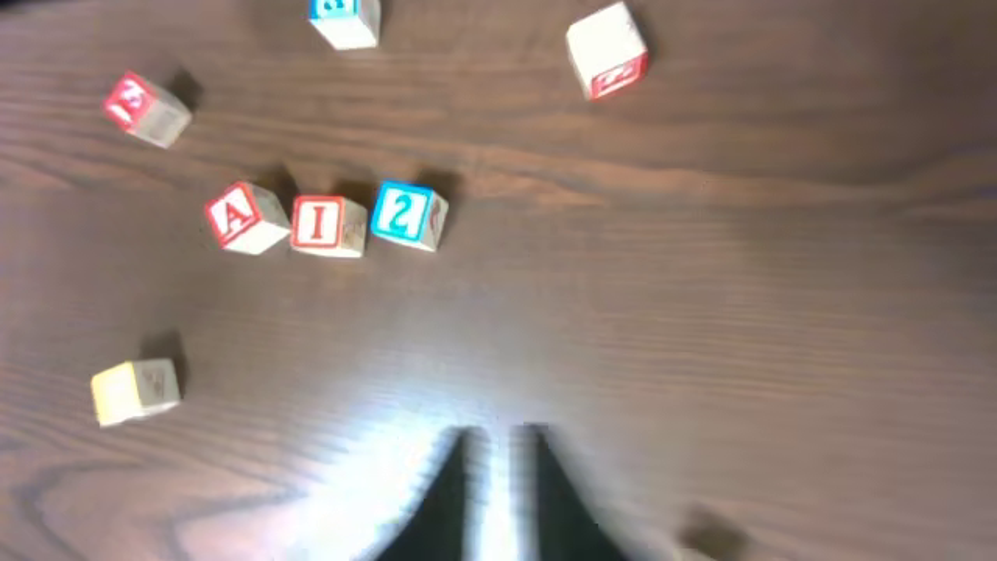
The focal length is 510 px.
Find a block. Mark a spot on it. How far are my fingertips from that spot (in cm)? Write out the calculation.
Where the fingertips would meet: pixel (492, 463), depth ≈ 9.5 cm
Block: pixel (243, 217), depth ≈ 28.7 cm
Forward = object depth - fingertip depth = 28.7 - 9.5 = 19.2 cm
Right of the fingertips ≈ -14.2 cm
Down from the fingertips ≈ -6.9 cm
Distance = √(forward² + right² + down²) = √(19.2² + (-14.2)² + (-6.9)²) = 24.9 cm
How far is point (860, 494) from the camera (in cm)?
23.9
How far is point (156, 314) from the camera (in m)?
0.33
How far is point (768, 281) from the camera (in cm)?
25.6
